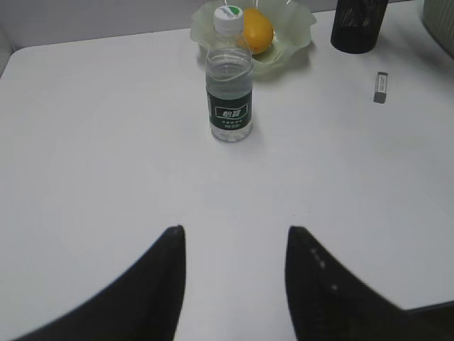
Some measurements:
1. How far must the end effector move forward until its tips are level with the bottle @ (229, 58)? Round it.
Looks like 0.31 meters.
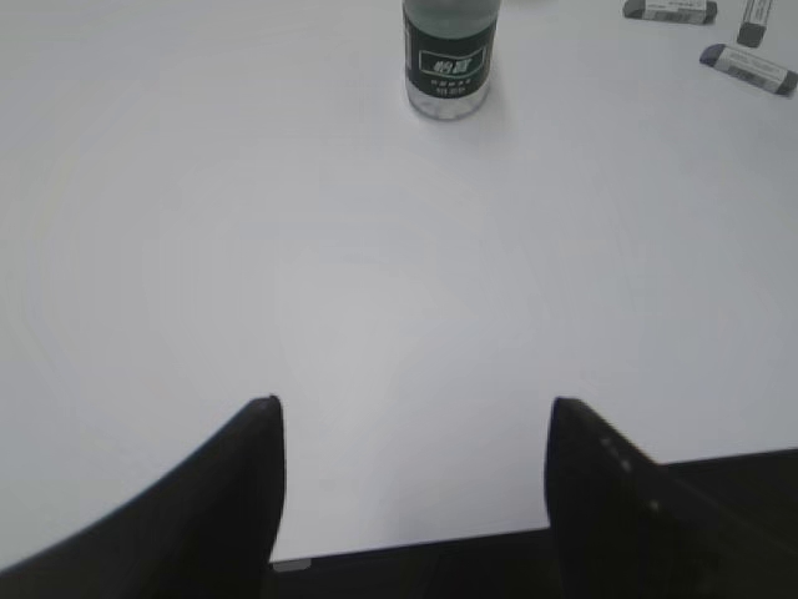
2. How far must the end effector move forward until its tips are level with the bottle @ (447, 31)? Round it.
Looks like 0.29 meters.
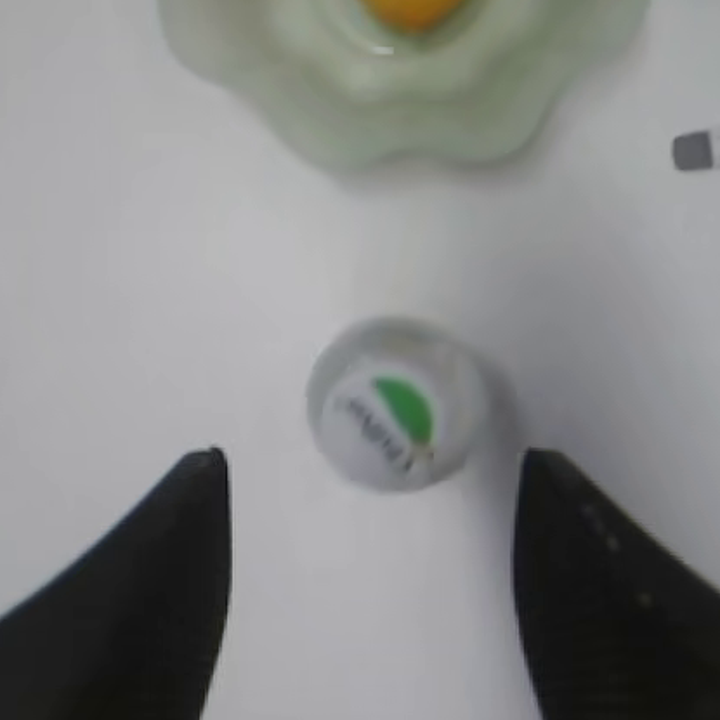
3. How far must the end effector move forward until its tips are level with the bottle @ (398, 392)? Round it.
Looks like 0.08 meters.
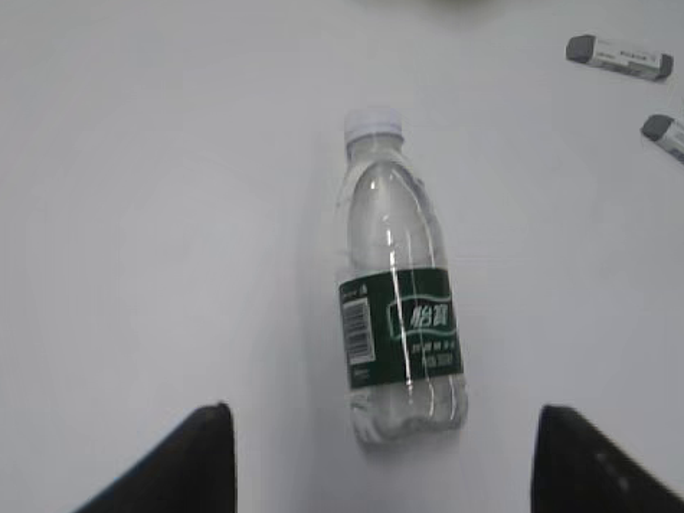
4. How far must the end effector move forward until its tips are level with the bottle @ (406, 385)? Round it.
Looks like 0.20 meters.
